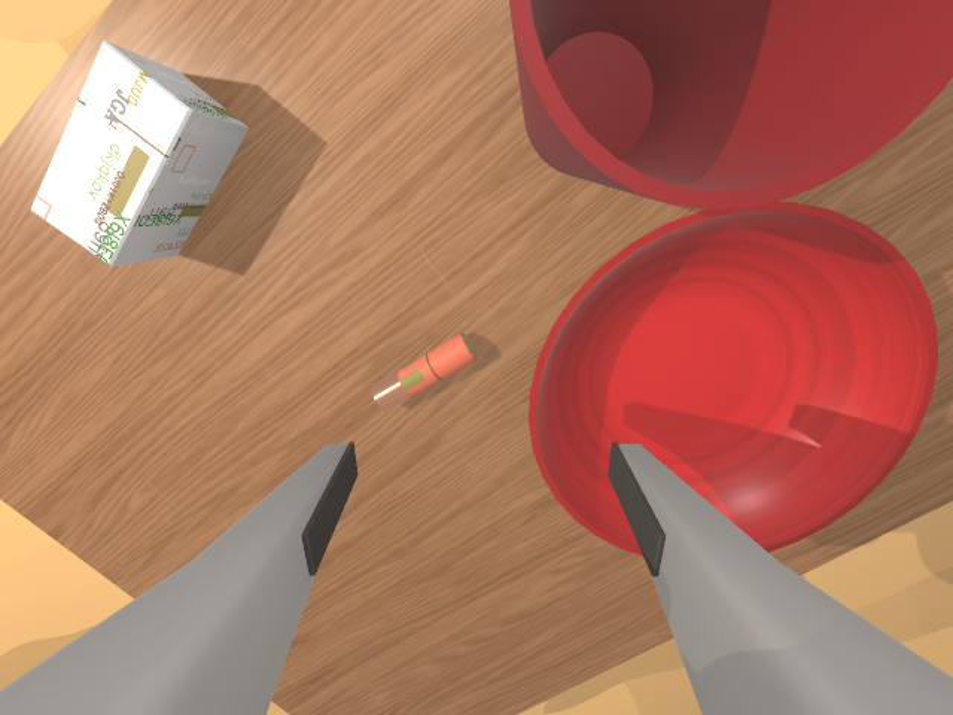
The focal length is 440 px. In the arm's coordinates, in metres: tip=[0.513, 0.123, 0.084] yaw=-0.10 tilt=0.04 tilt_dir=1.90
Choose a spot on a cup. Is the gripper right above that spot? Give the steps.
Cup: pixel (724, 90)
Where the gripper would land: (485, 340)
Offset right in the image ≈ 0.068 m
Offset up in the image ≈ 0.089 m
Image right, in the arm's axes = (cos(yaw), sin(yaw)) = (cos(-0.10), sin(-0.10)) = (0.995, -0.100)
Image up, in the arm's axes = (-sin(yaw), cos(yaw)) = (0.100, 0.995)
Move = offset right · image right + offset up · image up = 0.068 · (0.995, -0.100) + 0.089 · (0.100, 0.995) = (0.077, 0.082) m
New position = tip + move = (0.513, 0.123) + (0.077, 0.082) = (0.590, 0.205) m
Length of the move = √(0.077² + 0.082²) = 0.112 m
Lined up (within 0.02 m)? 0.112 ≥ 0.02, so no
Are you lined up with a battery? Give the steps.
Battery: pixel (425, 373)
Where the gripper would land: (485, 340)
Offset right in the image ≈ -0.026 m
Offset up in the image ≈ -0.011 m
Image right, in the arm's axes = (cos(yaw), sin(yaw)) = (cos(-0.10), sin(-0.10)) = (0.995, -0.100)
Image up, in the arm's axes = (-sin(yaw), cos(yaw)) = (0.100, 0.995)
Move = offset right · image right + offset up · image up = -0.026 · (0.995, -0.100) + (-0.011) · (0.100, 0.995) = (-0.027, -0.008) m
New position = tip + move = (0.513, 0.123) + (-0.027, -0.008) = (0.486, 0.115) m
Length of the move = √((-0.027)² + (-0.008)²) = 0.028 m
Lined up (within 0.02 m)? 0.028 ≥ 0.02, so no
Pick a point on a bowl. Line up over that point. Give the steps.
Bowl: pixel (739, 370)
Where the gripper would land: (485, 340)
Offset right in the image ≈ 0.117 m
Offset up in the image ≈ -0.013 m
Image right, in the arm's axes = (cos(yaw), sin(yaw)) = (cos(-0.10), sin(-0.10)) = (0.995, -0.100)
Image up, in the arm's axes = (-sin(yaw), cos(yaw)) = (0.100, 0.995)
Move = offset right · image right + offset up · image up = 0.117 · (0.995, -0.100) + (-0.013) · (0.100, 0.995) = (0.115, -0.025) m
New position = tip + move = (0.513, 0.123) + (0.115, -0.025) = (0.628, 0.098) m
Length of the move = √(0.115² + (-0.025)²) = 0.118 m
Lined up before moving (within 0.02 m)? 0.118 ≥ 0.02, so no
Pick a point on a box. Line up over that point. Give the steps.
Box: pixel (136, 160)
Where the gripper would land: (485, 340)
Offset right in the image ≈ -0.116 m
Offset up in the image ≈ 0.074 m
Image right, in the arm's axes = (cos(yaw), sin(yaw)) = (cos(-0.10), sin(-0.10)) = (0.995, -0.100)
Image up, in the arm's axes = (-sin(yaw), cos(yaw)) = (0.100, 0.995)
Move = offset right · image right + offset up · image up = -0.116 · (0.995, -0.100) + 0.074 · (0.100, 0.995) = (-0.108, 0.085) m
New position = tip + move = (0.513, 0.123) + (-0.108, 0.085) = (0.405, 0.208) m
Length of the move = √((-0.108)² + 0.085²) = 0.137 m
Lined up before moving (within 0.02 m)? 0.137 ≥ 0.02, so no
